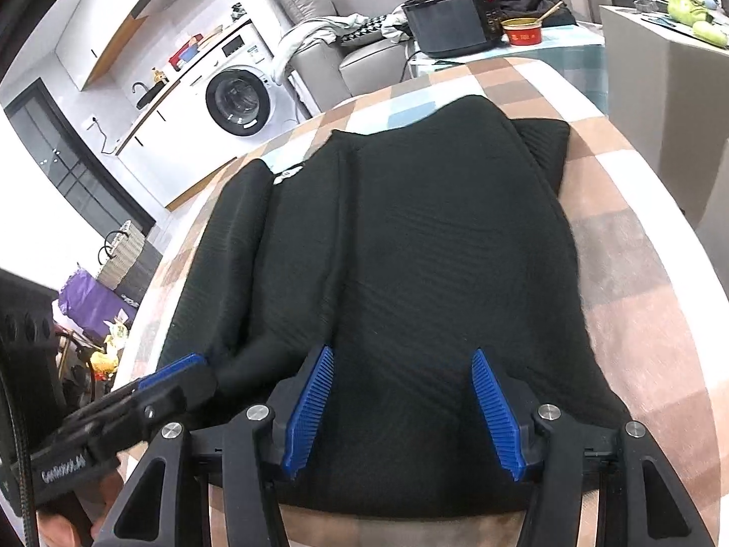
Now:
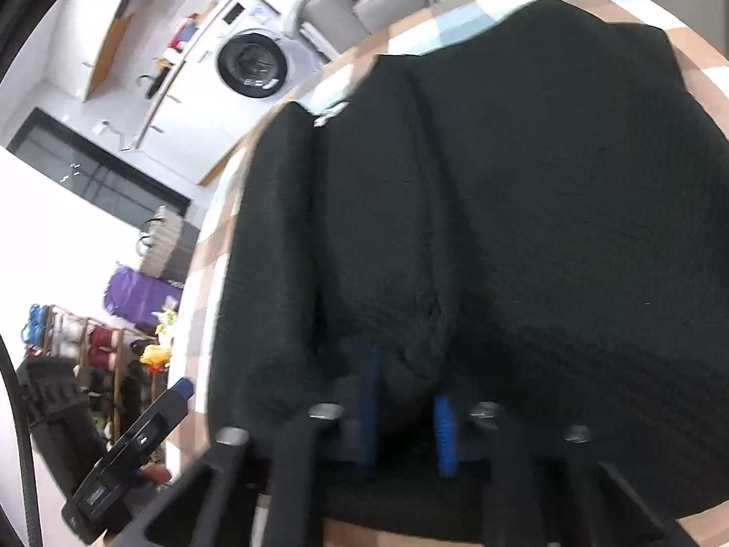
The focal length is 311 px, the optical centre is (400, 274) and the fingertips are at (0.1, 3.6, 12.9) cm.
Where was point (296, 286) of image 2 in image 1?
[233, 307]
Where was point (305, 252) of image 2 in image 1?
[245, 283]
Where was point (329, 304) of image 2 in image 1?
[253, 323]
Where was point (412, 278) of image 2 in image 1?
[307, 310]
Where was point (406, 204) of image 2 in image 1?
[322, 258]
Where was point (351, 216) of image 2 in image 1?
[284, 261]
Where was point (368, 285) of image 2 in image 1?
[281, 312]
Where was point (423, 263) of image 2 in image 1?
[316, 300]
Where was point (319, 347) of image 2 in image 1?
[239, 353]
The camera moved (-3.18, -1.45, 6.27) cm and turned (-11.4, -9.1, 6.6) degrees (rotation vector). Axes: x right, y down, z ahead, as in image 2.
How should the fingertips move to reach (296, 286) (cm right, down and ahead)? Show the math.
In image 1: (233, 307)
Lens distortion: too large to triangulate
Depth by eye ≈ 17.2 cm
Right of the camera ≈ -6.0 cm
Down from the camera ≈ 0.7 cm
From the fingertips = (right, down, depth) - fingertips = (-6.0, 0.7, 17.2) - (0.1, 3.6, 12.9) = (-6.1, -2.9, 4.3) cm
Between the fingers? no
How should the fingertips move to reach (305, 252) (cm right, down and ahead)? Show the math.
In image 1: (245, 283)
Lens distortion: too large to triangulate
Depth by eye ≈ 18.7 cm
Right of the camera ≈ -5.9 cm
Down from the camera ≈ -1.4 cm
From the fingertips = (right, down, depth) - fingertips = (-5.9, -1.4, 18.7) - (0.1, 3.6, 12.9) = (-6.0, -5.0, 5.8) cm
Between the fingers? no
